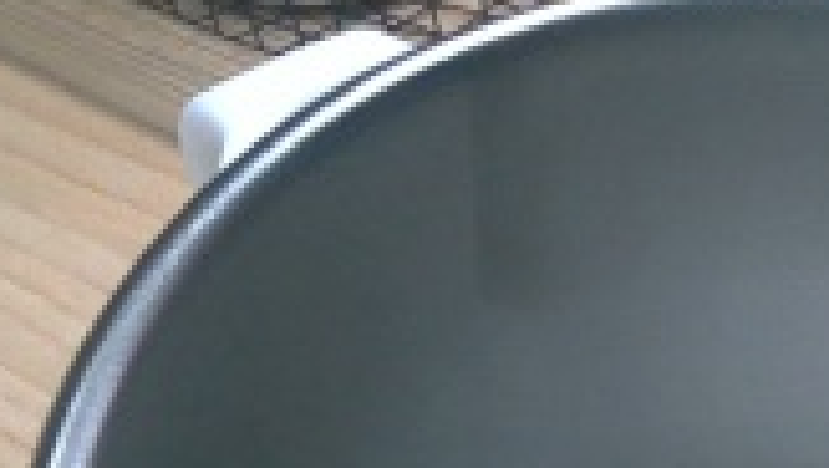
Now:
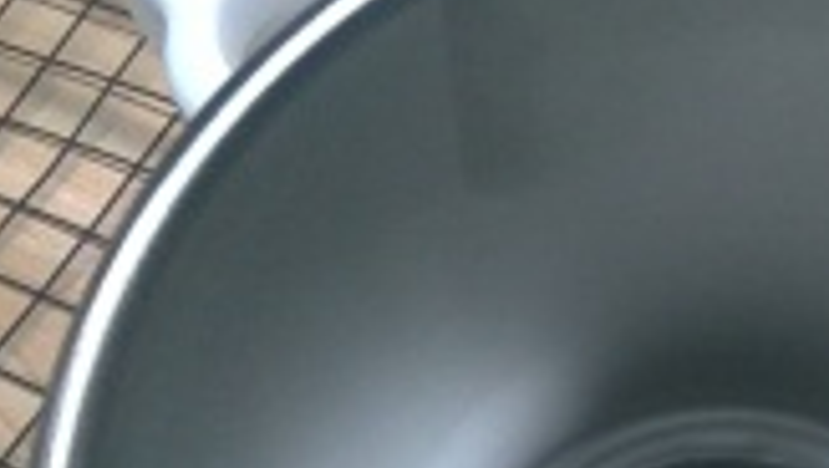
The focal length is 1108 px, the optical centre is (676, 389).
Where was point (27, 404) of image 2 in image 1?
hidden
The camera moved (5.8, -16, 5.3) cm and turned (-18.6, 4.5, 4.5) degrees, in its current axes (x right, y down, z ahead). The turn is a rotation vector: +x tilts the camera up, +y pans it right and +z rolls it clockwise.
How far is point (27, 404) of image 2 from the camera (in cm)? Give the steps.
Same point in image 1: hidden, so can't triangulate
Estimated depth ≈ 16.6 cm
